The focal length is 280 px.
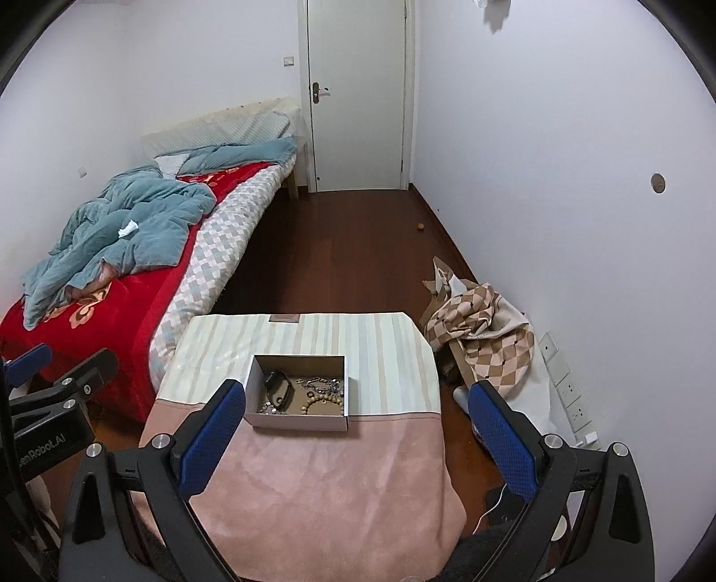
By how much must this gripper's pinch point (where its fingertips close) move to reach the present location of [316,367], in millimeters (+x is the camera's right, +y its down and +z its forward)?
(-74, 81, 366)

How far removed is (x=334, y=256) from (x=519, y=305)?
3.434 ft

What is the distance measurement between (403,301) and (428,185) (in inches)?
43.84

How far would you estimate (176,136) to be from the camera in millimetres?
1693

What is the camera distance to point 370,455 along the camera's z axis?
407 mm

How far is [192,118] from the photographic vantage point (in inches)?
64.94

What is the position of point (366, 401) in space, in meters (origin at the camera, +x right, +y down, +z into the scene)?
(0.018, 0.179, 0.484)

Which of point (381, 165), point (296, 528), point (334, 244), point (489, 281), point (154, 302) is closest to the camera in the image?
point (296, 528)

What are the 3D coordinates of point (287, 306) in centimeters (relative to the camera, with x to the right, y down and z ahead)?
(-33.3, 1.5, 129.7)

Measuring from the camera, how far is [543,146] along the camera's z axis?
0.636 metres

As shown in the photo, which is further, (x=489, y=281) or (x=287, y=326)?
(x=489, y=281)

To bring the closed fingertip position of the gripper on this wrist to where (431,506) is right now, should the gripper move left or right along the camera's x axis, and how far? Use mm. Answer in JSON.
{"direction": "right", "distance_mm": 116}

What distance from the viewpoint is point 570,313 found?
0.642m

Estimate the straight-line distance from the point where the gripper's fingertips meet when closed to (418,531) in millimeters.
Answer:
368

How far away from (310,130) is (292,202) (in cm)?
65.1

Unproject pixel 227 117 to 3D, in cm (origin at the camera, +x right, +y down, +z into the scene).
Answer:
(-105.6, -152.2, 168.9)

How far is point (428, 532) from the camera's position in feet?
0.992

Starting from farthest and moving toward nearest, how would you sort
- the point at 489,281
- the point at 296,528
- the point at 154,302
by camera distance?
the point at 489,281, the point at 154,302, the point at 296,528

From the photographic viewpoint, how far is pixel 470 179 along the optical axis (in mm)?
1224

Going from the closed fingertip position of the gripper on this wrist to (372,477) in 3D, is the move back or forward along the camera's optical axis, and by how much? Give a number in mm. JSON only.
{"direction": "forward", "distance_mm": 249}

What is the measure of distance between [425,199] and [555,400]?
176.8cm

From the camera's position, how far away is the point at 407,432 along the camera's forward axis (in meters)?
0.436

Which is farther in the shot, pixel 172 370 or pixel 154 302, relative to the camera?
pixel 154 302

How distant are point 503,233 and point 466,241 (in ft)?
1.288

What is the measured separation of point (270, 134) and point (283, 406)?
2103 millimetres

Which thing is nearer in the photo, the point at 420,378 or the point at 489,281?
the point at 420,378

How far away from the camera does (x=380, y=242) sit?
171.5 centimetres
